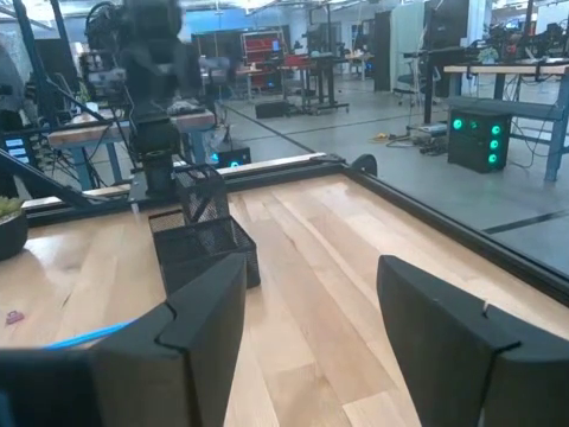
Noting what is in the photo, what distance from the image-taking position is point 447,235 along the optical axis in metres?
0.510

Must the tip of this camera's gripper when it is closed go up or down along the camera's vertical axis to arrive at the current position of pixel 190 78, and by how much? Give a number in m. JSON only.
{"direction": "up", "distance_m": 0.179}

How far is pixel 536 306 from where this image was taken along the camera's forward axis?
36.6 centimetres

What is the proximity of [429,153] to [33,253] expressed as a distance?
356.8 centimetres

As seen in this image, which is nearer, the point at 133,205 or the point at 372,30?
the point at 133,205

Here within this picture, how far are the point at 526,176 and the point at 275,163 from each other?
9.056 feet

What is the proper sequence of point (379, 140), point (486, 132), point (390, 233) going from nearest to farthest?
point (390, 233)
point (486, 132)
point (379, 140)

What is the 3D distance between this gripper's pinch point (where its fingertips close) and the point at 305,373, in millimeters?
235

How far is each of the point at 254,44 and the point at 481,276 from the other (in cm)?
444.4

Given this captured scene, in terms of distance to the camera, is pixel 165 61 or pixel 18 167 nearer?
pixel 165 61

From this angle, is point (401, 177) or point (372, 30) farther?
point (372, 30)

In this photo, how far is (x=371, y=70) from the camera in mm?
4646

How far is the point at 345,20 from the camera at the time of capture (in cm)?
441.9

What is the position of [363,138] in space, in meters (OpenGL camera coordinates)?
(0.782, 0.747, -3.827)

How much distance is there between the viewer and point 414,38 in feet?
13.745

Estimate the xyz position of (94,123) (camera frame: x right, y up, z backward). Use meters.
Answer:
(-0.937, 0.441, -1.870)

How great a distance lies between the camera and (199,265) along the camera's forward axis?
0.412 m

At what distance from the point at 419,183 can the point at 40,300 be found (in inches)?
112.30

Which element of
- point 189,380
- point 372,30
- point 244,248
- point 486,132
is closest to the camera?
point 189,380

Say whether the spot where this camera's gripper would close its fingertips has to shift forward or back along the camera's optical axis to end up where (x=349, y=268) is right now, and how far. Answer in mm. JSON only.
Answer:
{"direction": "forward", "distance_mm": 349}

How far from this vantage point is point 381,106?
15.362 feet

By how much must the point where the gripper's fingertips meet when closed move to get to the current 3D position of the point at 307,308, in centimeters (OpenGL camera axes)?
(1.5, -8.0, -28.5)

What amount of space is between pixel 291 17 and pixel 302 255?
4.471 metres

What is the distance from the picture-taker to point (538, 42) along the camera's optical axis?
2.742m

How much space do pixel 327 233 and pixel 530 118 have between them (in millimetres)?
2921

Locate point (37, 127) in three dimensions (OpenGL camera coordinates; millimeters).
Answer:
(-1178, 409, -1800)

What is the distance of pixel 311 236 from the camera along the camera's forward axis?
0.546 meters
